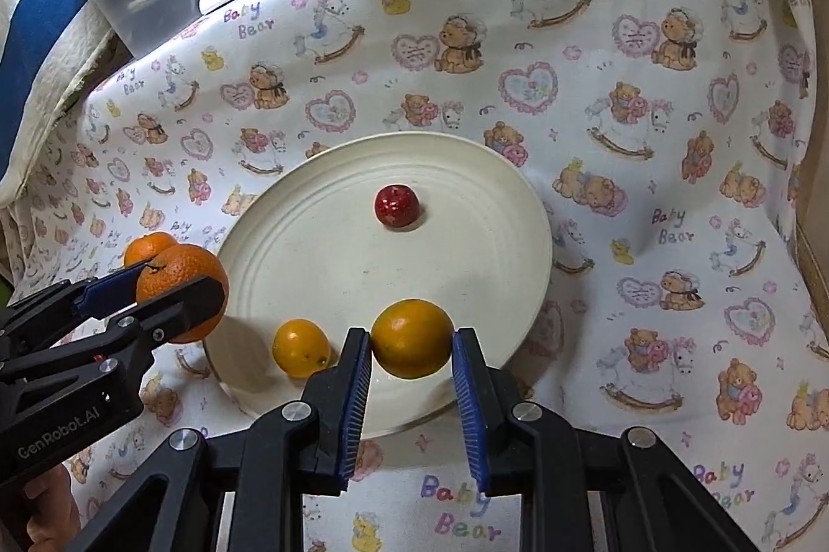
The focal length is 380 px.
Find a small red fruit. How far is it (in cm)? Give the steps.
Position in the image: (396, 207)
Endpoints: (374, 206), (419, 206)
Size in pixels = 419 - 374 = 45 px
Real size ≈ 2.6 cm
Distance = focal length · real size / size in pixels = 380 · 2.6 / 45 = 22.0 cm
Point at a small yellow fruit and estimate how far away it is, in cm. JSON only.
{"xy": [302, 349], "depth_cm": 16.0}
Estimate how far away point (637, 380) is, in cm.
14.6
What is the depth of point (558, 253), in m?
0.21
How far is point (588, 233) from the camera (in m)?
0.21
